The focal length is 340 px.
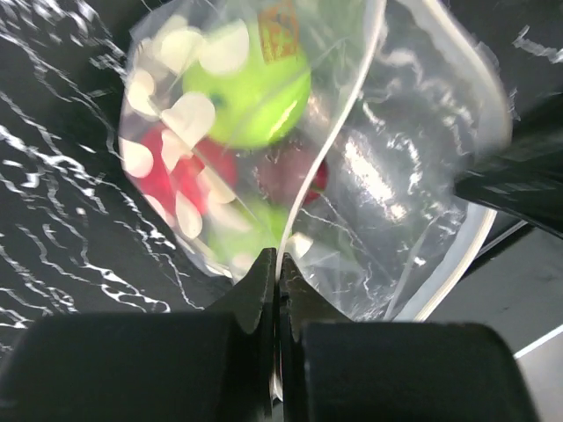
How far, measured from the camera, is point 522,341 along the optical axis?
0.374 m

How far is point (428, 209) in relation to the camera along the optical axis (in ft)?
1.070

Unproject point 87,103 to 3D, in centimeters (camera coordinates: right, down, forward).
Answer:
(-16.4, -9.3, 28.6)

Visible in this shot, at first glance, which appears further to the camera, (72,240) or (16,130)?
(72,240)

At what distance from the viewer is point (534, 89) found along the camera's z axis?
29.3cm

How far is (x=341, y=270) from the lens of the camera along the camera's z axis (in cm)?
34.2

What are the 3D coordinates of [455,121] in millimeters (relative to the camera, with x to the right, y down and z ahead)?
(149, -80, 295)

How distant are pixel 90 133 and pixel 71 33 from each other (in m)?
0.077

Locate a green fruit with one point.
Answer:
(251, 88)

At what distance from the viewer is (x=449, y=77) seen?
281 millimetres

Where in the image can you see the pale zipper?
(473, 246)

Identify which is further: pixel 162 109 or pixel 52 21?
pixel 52 21

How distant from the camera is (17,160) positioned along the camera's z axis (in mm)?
299

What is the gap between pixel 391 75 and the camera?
0.283m

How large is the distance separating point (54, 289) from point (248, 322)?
13.82 inches

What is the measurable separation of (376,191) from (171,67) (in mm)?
200

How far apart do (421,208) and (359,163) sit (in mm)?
78

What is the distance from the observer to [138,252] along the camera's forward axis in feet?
1.083

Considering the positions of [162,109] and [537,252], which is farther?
[537,252]
